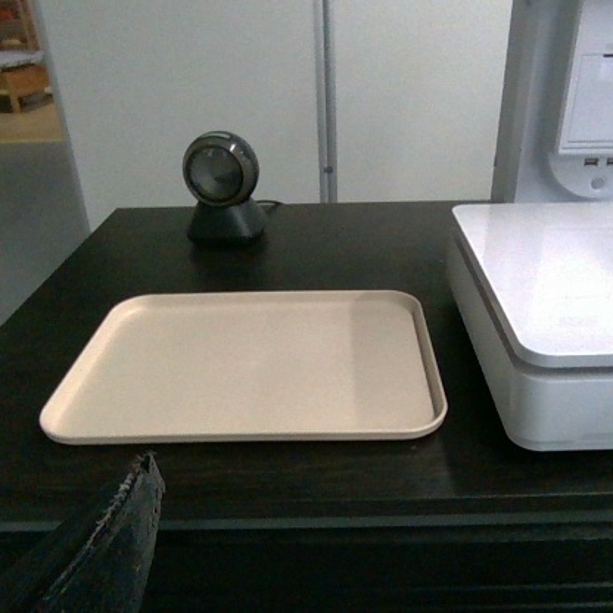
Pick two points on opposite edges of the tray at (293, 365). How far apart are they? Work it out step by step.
True span ≈ 30.5 cm
Edge pixels: (70, 370), (435, 363)
Apparent span = √((435 − 70)² + (370 − 363)²) = 365 px
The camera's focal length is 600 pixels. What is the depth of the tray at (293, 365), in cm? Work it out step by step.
Depth = focal length × true span ÷ apparent span = 600 × 30.5 ÷ 365 = 50.1 cm
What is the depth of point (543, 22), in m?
0.583
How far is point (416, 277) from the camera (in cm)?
65.6
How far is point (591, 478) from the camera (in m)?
0.391
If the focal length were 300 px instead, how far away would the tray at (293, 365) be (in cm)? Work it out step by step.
Depth = focal length × true span ÷ apparent span = 300 × 30.5 ÷ 365 = 25.1 cm
